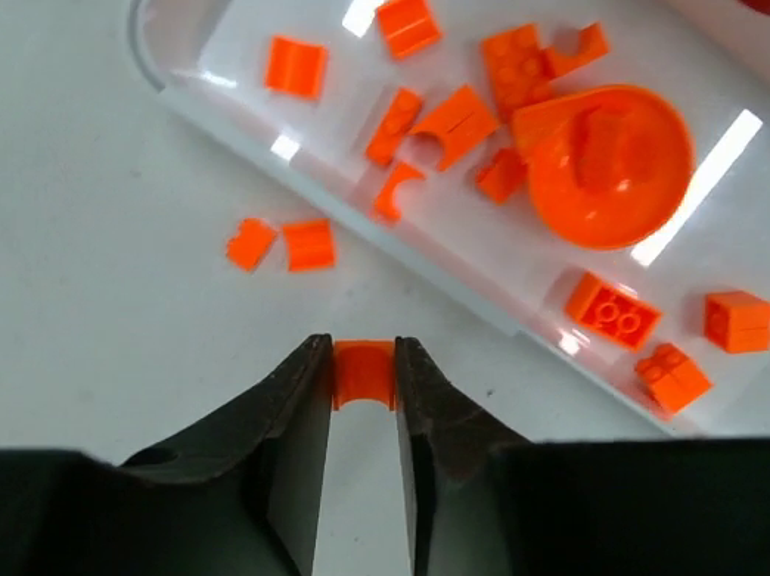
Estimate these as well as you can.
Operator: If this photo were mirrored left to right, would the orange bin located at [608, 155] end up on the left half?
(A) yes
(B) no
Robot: A
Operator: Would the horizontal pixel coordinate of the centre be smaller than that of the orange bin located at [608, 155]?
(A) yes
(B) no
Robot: A
